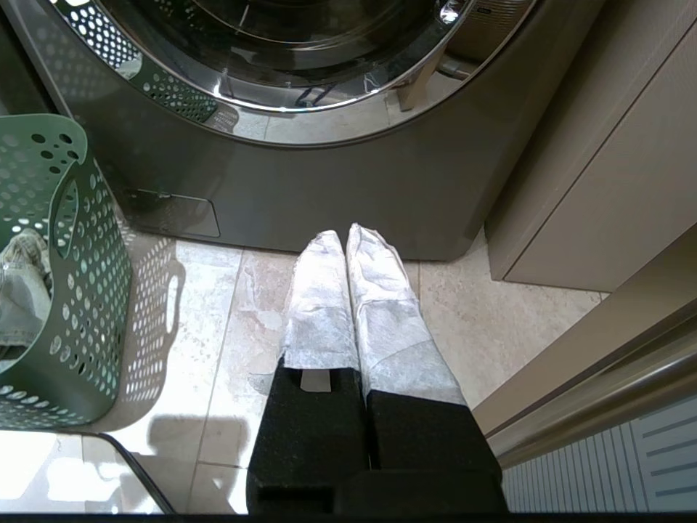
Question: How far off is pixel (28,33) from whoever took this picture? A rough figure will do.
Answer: The range from the camera to pixel (28,33) is 54 centimetres.

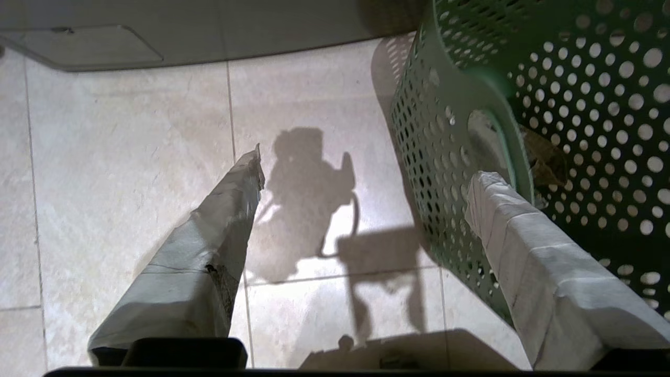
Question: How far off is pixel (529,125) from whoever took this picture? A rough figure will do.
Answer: The range from the camera to pixel (529,125) is 53 centimetres.

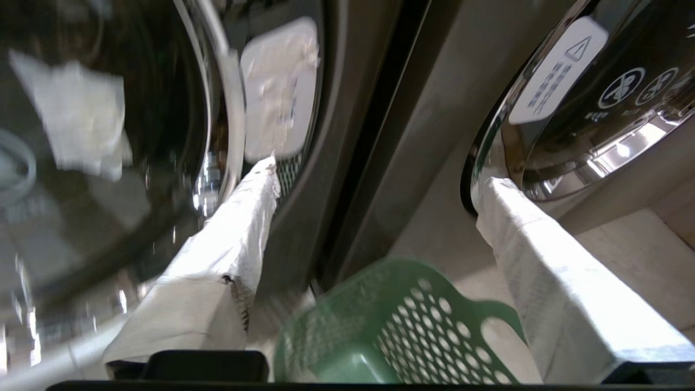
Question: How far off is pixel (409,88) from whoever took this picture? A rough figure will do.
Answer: The range from the camera to pixel (409,88) is 31 centimetres.

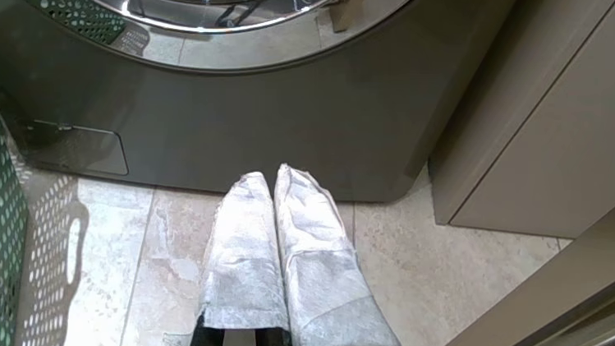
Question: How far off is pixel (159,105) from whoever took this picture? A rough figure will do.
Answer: The range from the camera to pixel (159,105) is 69 centimetres.

